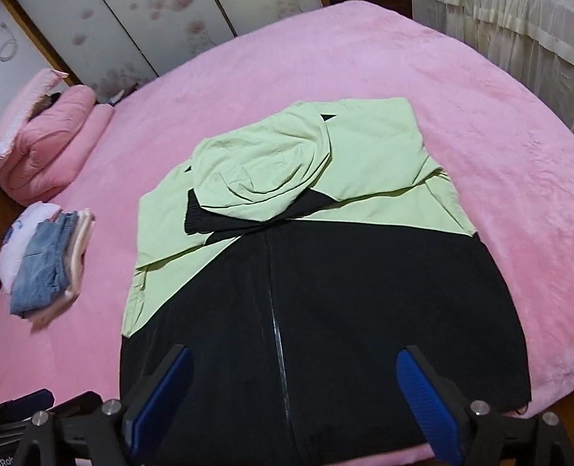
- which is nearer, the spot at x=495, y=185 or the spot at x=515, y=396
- the spot at x=515, y=396
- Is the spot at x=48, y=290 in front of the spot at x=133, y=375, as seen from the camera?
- no
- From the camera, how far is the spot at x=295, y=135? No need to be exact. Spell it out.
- fifty-three centimetres
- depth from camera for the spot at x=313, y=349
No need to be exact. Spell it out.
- thirty centimetres
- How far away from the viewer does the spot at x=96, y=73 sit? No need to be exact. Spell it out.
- one hundred seventy centimetres
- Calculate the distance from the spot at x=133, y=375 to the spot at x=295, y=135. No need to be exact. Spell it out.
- fifty-one centimetres
